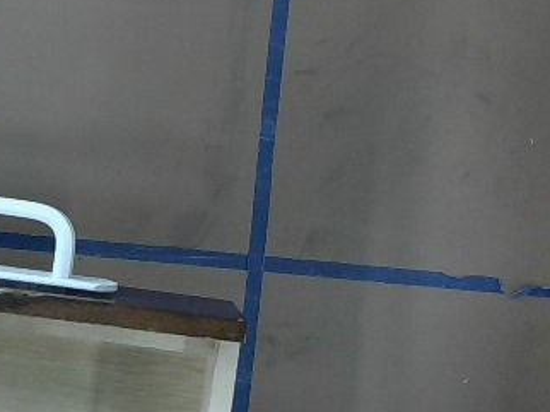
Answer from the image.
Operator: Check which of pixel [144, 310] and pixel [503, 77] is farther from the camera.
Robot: pixel [503, 77]
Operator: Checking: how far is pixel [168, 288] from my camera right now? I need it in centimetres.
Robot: 49.1 centimeters
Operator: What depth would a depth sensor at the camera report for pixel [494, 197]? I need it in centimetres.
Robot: 50.7 centimeters
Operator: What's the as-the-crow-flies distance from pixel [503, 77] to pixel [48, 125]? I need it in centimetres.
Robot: 28.2 centimeters
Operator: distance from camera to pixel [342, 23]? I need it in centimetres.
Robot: 48.6 centimeters
